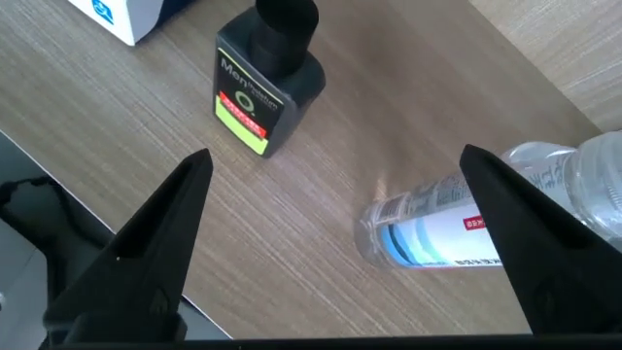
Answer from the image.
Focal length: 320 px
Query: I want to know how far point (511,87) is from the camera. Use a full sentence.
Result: The camera is separated from point (511,87) by 38.8cm.
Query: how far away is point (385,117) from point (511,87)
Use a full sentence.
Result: Going straight from point (511,87) to point (385,117) covers 18.9cm.
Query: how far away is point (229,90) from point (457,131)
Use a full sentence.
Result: From point (457,131) to point (229,90) it is 25.3cm.
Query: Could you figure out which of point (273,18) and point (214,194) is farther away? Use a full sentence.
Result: Seen from the camera, of point (273,18) and point (214,194) the further one is point (214,194).
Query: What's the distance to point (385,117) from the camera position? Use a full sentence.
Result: Point (385,117) appears at a camera distance of 32.2cm.
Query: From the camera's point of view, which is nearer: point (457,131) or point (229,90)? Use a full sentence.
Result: Between point (229,90) and point (457,131), the nearer to the camera turns out to be point (229,90).
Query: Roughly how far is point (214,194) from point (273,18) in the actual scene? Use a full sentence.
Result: Point (273,18) lies at a distance from point (214,194) of about 14.7cm.
